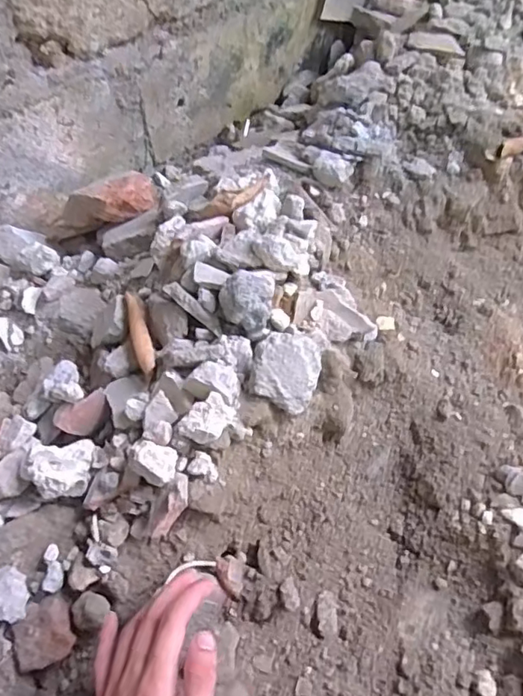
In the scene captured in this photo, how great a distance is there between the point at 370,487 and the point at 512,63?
23.63 inches

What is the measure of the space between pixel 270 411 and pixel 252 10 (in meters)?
0.588

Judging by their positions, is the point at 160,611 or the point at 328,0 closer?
the point at 160,611

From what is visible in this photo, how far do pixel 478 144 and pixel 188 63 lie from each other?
40.1cm

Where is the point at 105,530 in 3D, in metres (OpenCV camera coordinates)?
(-0.140, 0.165, 0.494)

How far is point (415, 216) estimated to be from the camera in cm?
63.2

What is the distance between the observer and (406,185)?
627 mm

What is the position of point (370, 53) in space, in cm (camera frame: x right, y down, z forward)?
(15.3, -41.4, 76.4)

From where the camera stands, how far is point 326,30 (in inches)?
34.93

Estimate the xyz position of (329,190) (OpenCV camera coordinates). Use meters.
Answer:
(0.075, -0.175, 0.607)

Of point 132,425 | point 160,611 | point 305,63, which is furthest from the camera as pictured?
point 305,63

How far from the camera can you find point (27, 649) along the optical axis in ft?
1.593

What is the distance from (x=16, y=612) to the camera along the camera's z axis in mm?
478

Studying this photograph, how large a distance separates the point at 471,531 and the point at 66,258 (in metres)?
0.553

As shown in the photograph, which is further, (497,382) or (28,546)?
(497,382)

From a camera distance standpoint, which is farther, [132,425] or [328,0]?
[328,0]

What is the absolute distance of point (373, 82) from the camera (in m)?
0.718

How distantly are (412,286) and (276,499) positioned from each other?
0.293 m

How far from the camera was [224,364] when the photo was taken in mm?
500

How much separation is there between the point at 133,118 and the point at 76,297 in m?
0.279

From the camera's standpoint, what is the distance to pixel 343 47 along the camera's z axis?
0.910 metres

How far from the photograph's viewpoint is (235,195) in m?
0.590

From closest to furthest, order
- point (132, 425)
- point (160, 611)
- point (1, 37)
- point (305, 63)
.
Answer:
1. point (160, 611)
2. point (132, 425)
3. point (1, 37)
4. point (305, 63)
